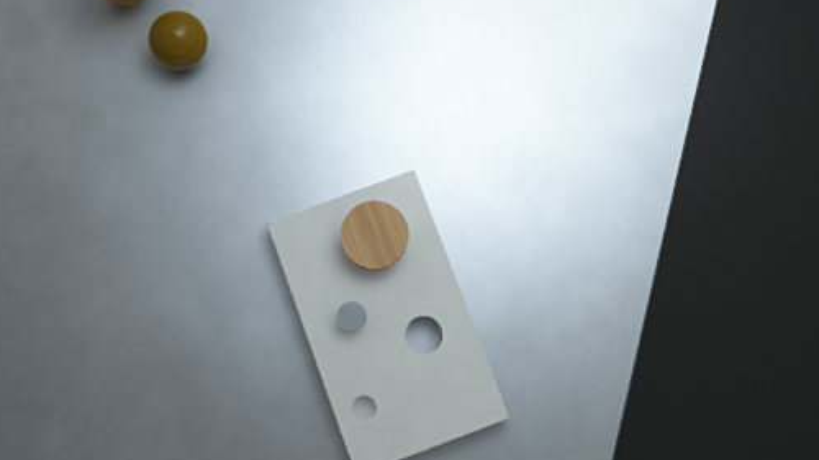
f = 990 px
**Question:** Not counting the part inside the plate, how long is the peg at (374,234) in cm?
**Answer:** 1.4

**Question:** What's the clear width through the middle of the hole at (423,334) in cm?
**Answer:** 2.4

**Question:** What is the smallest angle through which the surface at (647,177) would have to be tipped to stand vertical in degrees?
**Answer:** 90

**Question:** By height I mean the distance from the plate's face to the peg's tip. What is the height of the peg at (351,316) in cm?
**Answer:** 0.7

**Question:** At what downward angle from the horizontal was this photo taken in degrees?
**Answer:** 83

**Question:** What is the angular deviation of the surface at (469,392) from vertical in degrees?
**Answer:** 90

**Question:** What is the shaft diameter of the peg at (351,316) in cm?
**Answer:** 1.9

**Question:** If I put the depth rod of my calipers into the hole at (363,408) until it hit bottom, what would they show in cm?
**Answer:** 0.6

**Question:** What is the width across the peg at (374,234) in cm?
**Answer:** 4.4

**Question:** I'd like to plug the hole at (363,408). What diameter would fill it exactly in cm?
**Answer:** 1.6

